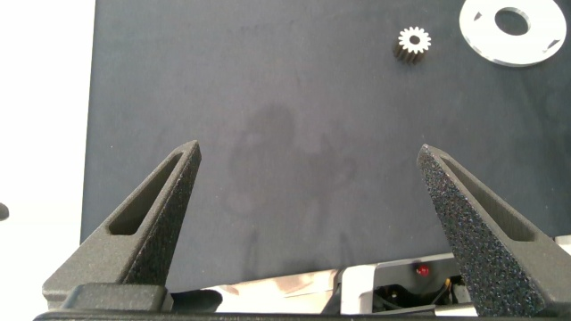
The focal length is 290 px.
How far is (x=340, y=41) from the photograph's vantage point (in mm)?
421

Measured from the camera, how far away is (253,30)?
42.9cm

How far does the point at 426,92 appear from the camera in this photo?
0.395m

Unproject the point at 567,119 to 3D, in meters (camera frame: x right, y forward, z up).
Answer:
(0.372, 0.378, 0.053)

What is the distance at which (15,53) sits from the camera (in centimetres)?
42.9

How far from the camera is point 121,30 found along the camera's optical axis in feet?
1.421

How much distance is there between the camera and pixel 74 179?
370 millimetres

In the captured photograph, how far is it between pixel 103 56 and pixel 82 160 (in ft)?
0.520

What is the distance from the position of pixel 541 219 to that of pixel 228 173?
15.15 inches

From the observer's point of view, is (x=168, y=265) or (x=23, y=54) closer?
(x=168, y=265)

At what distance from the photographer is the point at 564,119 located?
37.8cm

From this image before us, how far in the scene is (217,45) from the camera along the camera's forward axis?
42.3 cm

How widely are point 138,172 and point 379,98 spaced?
0.333 m

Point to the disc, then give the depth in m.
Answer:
(490,36), 0.409 m

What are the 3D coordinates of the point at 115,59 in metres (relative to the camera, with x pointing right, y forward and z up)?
(-0.248, 0.419, 0.148)

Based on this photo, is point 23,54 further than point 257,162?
Yes

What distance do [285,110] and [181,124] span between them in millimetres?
142

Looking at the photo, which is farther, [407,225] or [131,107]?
[131,107]
